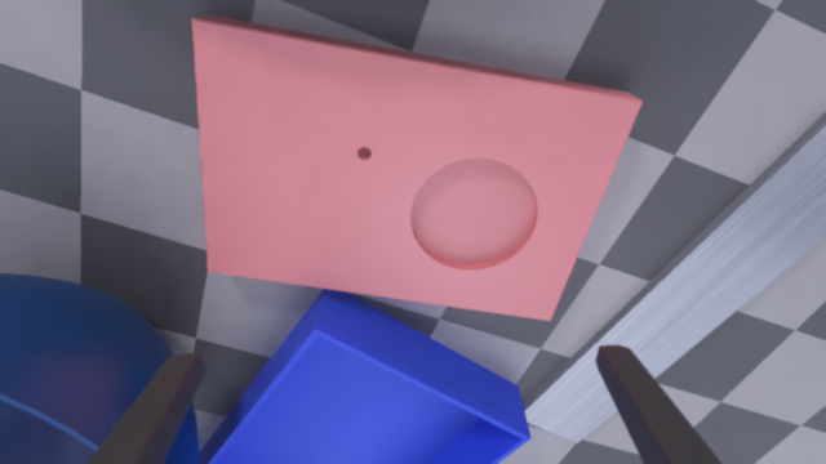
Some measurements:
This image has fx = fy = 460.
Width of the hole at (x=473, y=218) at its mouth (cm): 4.0
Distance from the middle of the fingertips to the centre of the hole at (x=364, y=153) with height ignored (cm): 2.5
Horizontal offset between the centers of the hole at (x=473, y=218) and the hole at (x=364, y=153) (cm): 4.0
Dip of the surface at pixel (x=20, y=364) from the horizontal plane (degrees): 87
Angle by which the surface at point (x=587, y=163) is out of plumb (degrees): 90
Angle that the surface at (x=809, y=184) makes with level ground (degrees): 0
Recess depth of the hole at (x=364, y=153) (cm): 0.3
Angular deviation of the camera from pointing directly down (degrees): 30
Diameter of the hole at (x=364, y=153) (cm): 0.4
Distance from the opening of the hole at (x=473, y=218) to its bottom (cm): 0.4
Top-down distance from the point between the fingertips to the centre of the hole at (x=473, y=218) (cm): 2.1
